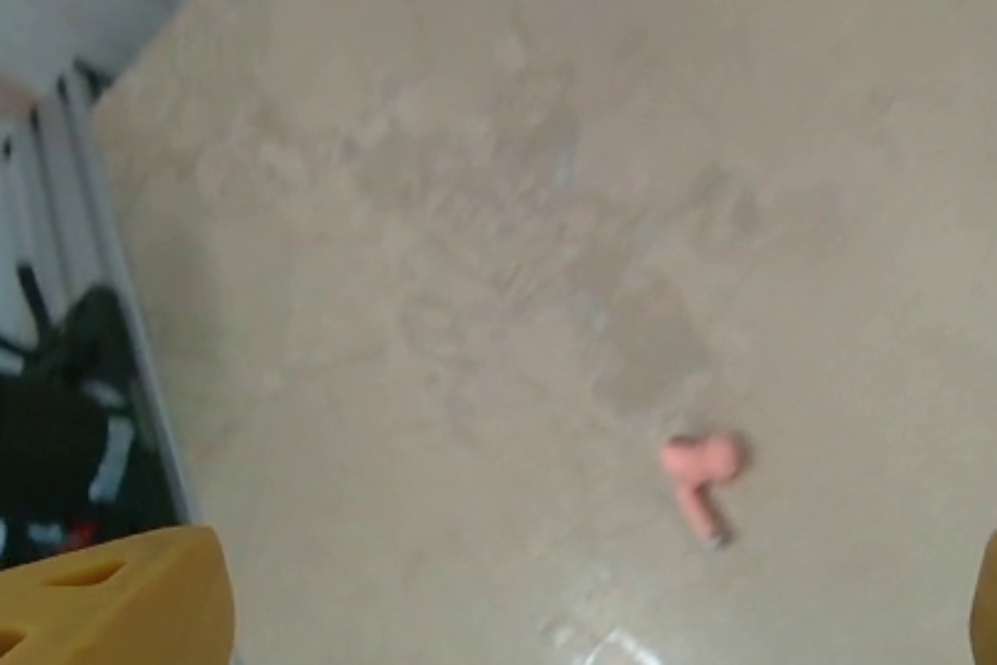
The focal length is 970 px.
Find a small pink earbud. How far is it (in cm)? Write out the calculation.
Position in the image: (702, 461)
Endpoints: (702, 437), (702, 538)
Apparent span = 538 − 437 = 101 px
Physical span ≈ 2.9 cm
Depth = focal length × physical span ÷ apparent span = 970 × 2.9 ÷ 101 = 27.9 cm
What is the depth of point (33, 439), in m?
0.39
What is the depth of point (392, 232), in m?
0.41
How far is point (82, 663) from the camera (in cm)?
7.0
